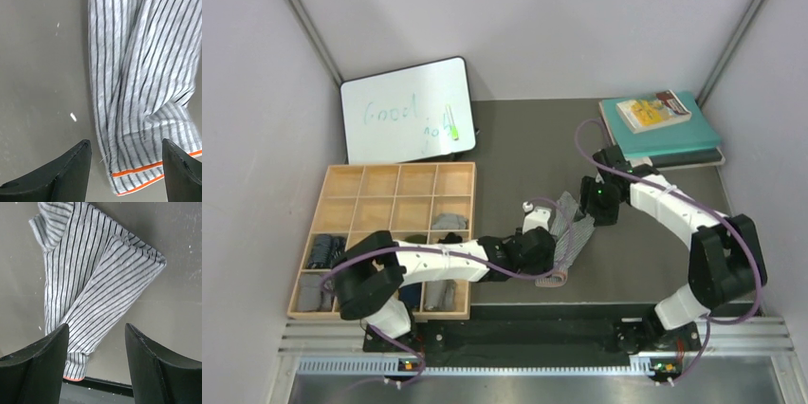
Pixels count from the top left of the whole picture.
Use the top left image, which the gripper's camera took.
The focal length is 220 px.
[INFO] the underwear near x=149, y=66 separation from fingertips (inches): 2.4
